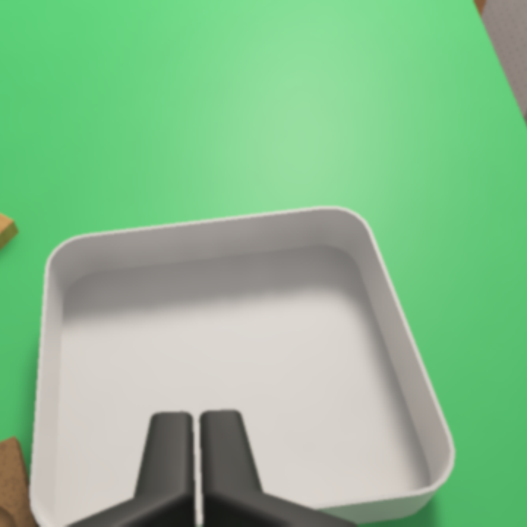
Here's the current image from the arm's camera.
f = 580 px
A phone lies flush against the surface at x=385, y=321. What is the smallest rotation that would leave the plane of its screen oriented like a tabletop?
89°
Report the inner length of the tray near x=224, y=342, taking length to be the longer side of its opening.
17.7 centimeters
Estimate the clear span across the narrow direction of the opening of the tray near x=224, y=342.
15.9 centimeters
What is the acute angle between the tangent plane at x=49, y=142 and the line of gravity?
90°
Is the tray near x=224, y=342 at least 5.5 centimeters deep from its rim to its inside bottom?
no
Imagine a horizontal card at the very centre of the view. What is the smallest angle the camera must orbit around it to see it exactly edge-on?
52°
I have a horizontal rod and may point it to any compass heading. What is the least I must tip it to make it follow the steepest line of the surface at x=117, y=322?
0°
